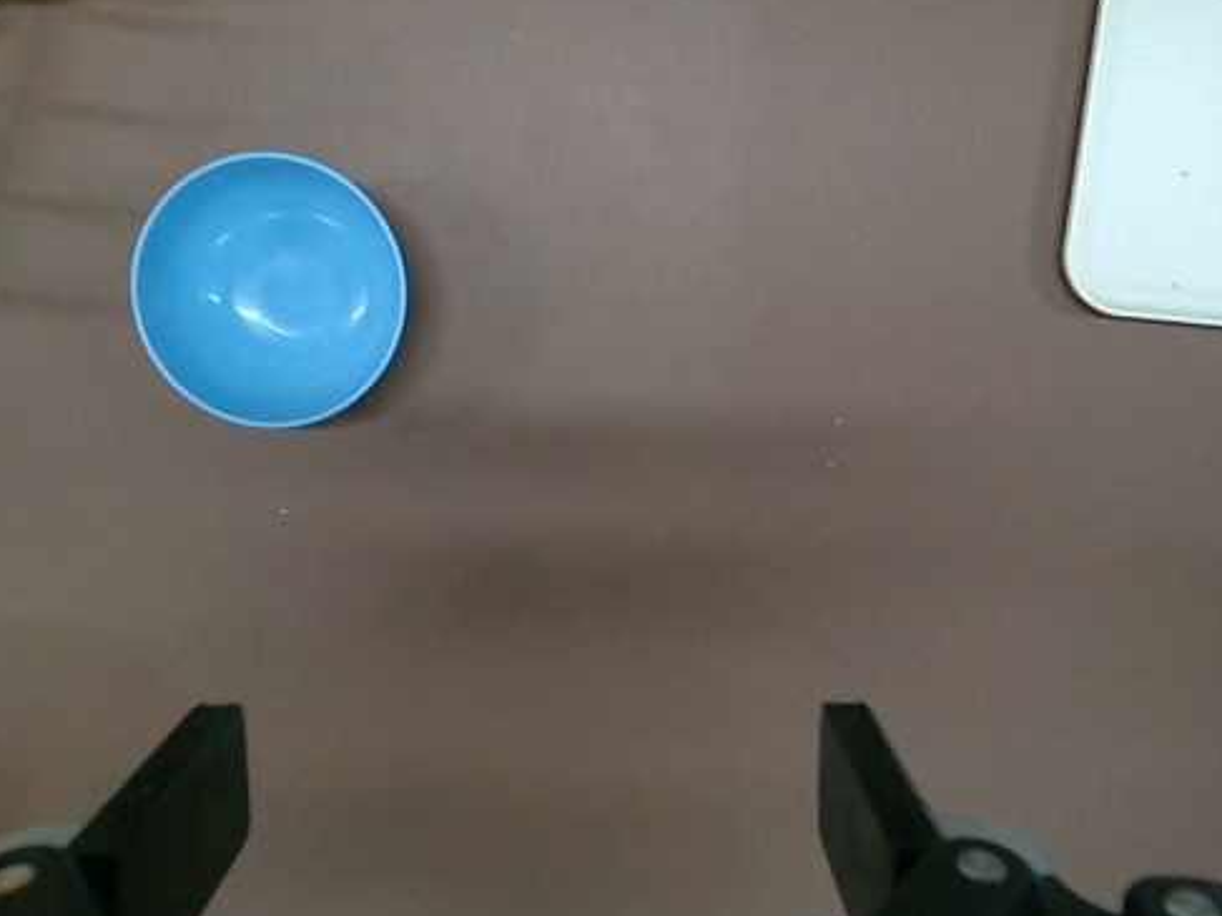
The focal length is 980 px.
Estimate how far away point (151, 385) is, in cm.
53.0
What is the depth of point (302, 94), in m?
0.513
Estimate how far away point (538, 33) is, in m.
0.510
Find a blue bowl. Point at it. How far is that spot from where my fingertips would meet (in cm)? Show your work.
Where the fingertips would meet: at (536, 724), depth ≈ 16.4 cm
Blue bowl: at (269, 269), depth ≈ 50.7 cm
Ahead = object depth − fingertip depth = 50.7 − 16.4 = 34.3 cm
Right of the fingertips ≈ -16.1 cm
Down from the fingertips ≈ -10.8 cm
Total distance = √(ahead² + right² + down²) = √(34.3² + (-16.1)² + (-10.8)²) = 39.4 cm
